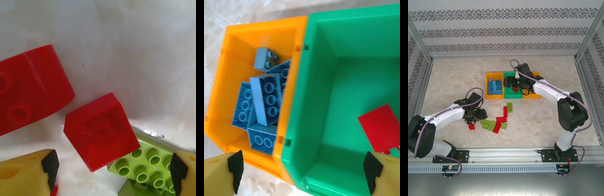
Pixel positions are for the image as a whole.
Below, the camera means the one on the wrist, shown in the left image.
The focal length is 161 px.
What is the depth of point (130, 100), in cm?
10.8
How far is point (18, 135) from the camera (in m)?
0.10
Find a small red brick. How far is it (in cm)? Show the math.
Pixel: (99, 130)
Edge pixels: (85, 105), (114, 160)
Size in the image = √((114 - 85)² + (160 - 105)²) = 62 px
Actual size ≈ 3.6 cm
Depth = focal length · actual size / size in the image = 161 · 3.6 / 62 = 9.3 cm
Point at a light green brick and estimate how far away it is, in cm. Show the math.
Pixel: (148, 163)
Edge pixels: (140, 183), (154, 145)
Size in the image = √((154 - 140)² + (183 - 145)²) = 40 px
Actual size ≈ 2.9 cm
Depth = focal length · actual size / size in the image = 161 · 2.9 / 40 = 11.7 cm
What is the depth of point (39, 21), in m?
0.08
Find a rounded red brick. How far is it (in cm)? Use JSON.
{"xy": [21, 91], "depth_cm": 7.3}
